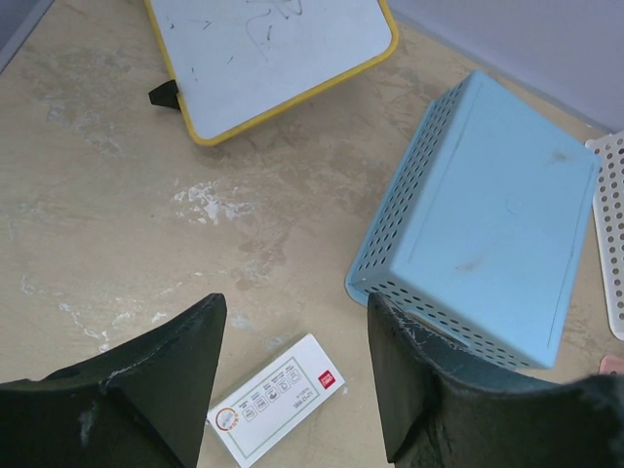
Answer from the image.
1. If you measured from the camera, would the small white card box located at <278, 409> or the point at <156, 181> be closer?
small white card box located at <278, 409>
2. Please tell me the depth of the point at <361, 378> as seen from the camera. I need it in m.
0.382
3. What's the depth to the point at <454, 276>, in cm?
34.2
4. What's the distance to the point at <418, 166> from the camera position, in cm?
40.4
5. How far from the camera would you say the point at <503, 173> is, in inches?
15.4
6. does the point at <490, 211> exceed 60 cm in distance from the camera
No.
